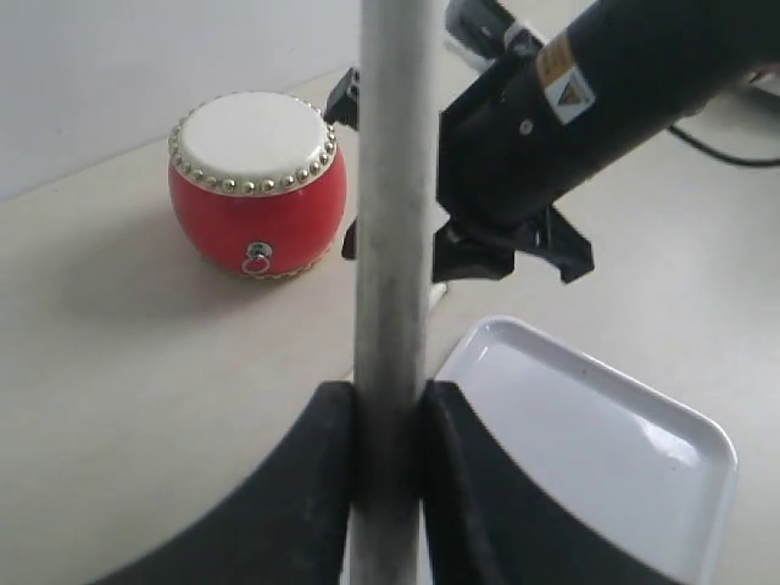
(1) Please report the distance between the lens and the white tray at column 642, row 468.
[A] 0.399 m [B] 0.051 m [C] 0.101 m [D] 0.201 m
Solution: [A]
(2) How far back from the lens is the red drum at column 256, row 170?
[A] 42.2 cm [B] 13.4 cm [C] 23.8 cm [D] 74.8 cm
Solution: [A]
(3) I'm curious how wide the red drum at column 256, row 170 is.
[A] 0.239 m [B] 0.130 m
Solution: [B]
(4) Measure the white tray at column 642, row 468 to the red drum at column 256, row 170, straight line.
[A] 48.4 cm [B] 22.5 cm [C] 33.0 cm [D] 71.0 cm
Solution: [C]
